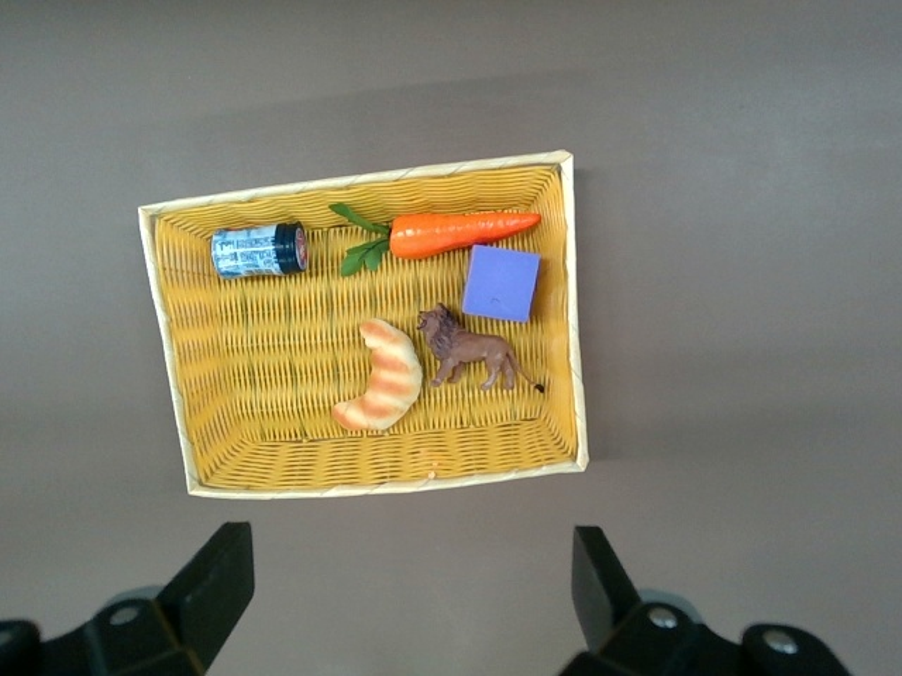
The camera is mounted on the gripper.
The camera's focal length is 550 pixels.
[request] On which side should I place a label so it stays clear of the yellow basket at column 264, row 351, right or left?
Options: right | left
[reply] right
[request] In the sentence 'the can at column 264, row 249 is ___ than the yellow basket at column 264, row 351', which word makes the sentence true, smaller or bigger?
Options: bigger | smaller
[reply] smaller
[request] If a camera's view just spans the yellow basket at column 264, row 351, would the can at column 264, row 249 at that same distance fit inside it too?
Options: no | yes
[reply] yes
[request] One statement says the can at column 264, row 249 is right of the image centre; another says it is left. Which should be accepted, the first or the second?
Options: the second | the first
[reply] the second
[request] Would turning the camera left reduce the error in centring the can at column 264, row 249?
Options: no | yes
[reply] yes
